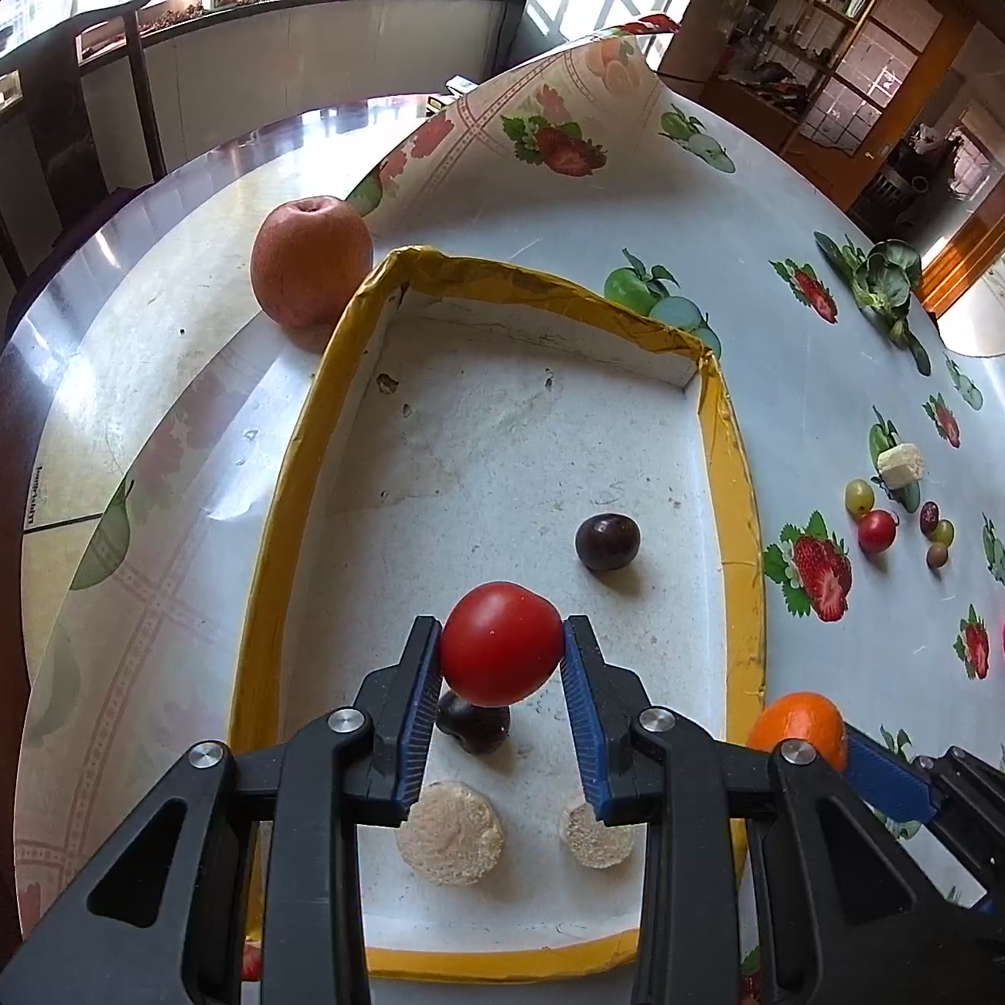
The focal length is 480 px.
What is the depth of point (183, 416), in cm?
18.5
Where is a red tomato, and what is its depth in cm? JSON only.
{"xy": [499, 647], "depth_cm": 10.7}
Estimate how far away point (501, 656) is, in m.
0.106
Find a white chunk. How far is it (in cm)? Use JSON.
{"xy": [447, 839], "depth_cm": 12.6}
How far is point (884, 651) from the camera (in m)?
0.233
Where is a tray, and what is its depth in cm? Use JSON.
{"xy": [482, 406], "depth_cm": 23.0}
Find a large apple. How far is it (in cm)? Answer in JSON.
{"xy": [311, 260], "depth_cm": 19.5}
